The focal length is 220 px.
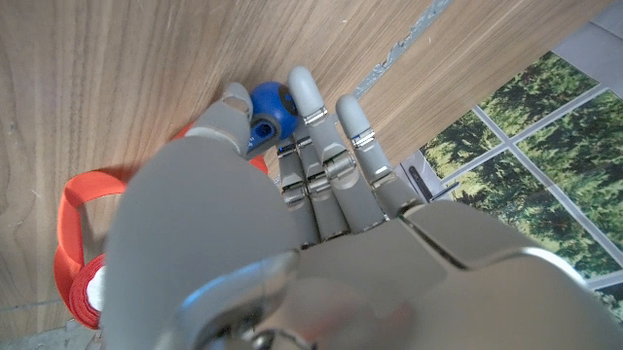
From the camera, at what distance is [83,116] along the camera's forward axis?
6.99 inches

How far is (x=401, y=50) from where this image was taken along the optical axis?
240 millimetres

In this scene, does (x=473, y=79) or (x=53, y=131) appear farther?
(x=473, y=79)

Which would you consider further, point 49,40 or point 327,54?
point 327,54

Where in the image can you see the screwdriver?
[265, 115]

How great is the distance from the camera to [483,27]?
0.839 ft

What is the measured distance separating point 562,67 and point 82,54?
1.907ft

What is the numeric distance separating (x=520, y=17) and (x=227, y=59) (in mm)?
349

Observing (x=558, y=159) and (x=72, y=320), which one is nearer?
(x=558, y=159)

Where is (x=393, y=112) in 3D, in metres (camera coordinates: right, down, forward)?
(0.131, -0.094, 0.326)

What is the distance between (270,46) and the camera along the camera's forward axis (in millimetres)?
187

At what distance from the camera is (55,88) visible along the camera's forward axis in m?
0.157

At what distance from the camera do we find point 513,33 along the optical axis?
28.2cm

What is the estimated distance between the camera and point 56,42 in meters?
0.138

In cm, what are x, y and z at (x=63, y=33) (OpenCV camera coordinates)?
(-15.2, -8.4, 13.6)

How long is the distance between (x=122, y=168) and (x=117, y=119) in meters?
0.066

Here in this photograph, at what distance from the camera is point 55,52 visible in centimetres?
14.1

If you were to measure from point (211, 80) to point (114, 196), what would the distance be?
0.190 meters
